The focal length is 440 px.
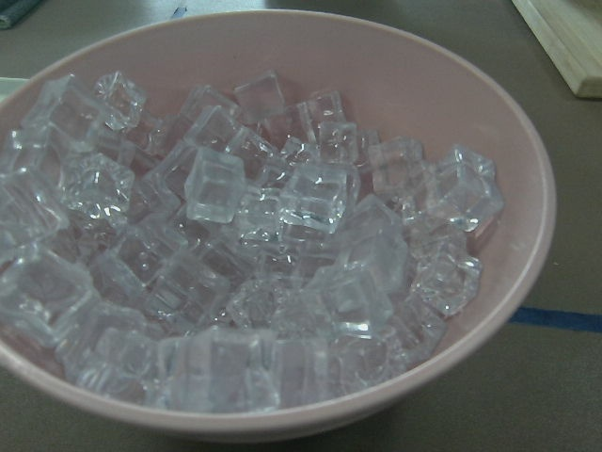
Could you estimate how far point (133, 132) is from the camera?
0.206 m

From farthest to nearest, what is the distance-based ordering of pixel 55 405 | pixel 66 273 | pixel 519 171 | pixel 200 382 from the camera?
pixel 55 405, pixel 519 171, pixel 66 273, pixel 200 382

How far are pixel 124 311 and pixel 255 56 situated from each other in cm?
15.1

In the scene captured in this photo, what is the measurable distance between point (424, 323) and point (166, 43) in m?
0.177

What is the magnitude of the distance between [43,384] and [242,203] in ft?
0.363

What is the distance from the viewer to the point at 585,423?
18.3 cm

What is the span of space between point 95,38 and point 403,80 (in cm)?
33.2

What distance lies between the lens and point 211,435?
0.325ft

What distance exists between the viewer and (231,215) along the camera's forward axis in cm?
19.3

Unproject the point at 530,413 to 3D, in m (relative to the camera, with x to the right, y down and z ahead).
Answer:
(0.097, 0.079, 0.185)

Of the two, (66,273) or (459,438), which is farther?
(459,438)

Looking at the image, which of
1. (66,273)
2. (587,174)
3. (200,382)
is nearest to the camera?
(200,382)

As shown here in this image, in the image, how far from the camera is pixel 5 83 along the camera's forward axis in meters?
0.352

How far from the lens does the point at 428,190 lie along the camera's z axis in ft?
0.606

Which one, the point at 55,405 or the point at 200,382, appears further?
the point at 55,405

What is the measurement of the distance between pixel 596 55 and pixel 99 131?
38.0cm

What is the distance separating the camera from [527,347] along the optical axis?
0.206 meters

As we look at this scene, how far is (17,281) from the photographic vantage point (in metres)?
0.126

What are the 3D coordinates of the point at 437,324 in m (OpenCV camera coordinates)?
(0.048, 0.034, 0.154)

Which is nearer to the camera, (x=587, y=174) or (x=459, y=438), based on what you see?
(x=459, y=438)

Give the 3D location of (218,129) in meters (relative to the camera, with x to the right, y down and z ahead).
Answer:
(-0.040, -0.048, 0.211)

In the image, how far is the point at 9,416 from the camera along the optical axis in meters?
0.184

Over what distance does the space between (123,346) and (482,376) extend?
15.5cm
